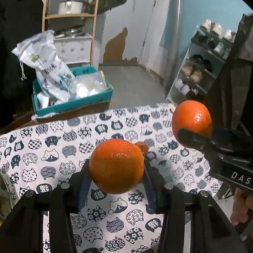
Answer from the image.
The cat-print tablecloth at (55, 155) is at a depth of 11.1 inches.
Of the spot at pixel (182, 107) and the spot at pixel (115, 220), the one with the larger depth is the spot at pixel (115, 220).
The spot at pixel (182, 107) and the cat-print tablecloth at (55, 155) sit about 12.0 inches from each other.
